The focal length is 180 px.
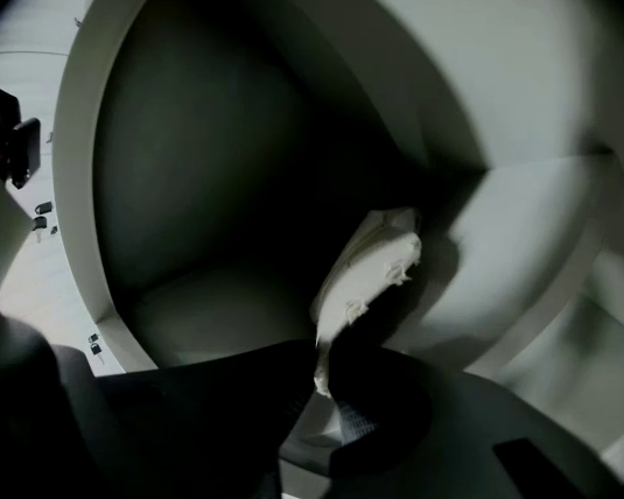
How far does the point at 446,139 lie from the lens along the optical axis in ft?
0.36

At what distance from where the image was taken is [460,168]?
13.1cm

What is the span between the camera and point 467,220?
10.8 centimetres

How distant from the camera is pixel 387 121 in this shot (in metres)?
0.15

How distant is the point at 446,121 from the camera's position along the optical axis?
0.09 metres

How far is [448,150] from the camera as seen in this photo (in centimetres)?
12.3

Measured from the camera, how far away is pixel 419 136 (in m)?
0.14

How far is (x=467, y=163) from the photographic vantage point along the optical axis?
0.379 ft

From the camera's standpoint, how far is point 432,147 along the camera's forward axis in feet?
0.45
